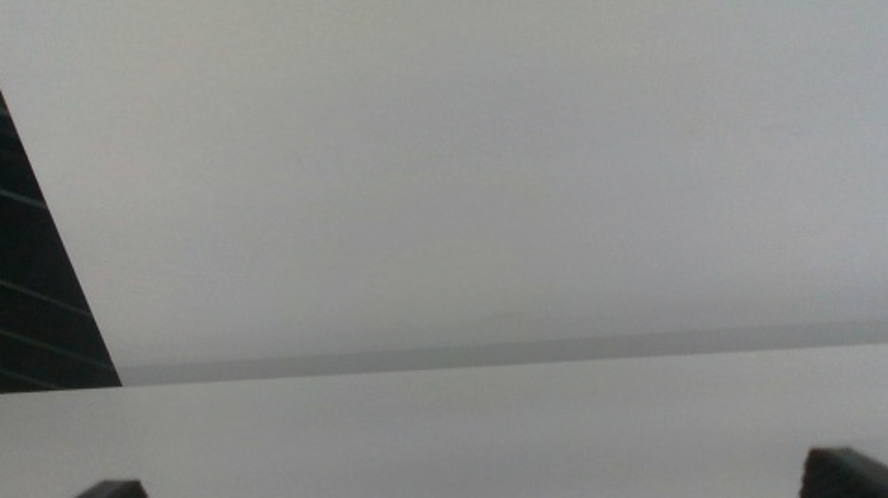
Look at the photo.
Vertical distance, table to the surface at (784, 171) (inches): 5.1
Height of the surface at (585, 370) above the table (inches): 0.0
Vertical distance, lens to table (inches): 18.0
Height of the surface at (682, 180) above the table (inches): 5.0
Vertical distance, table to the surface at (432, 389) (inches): 0.0
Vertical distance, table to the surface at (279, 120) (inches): 7.8
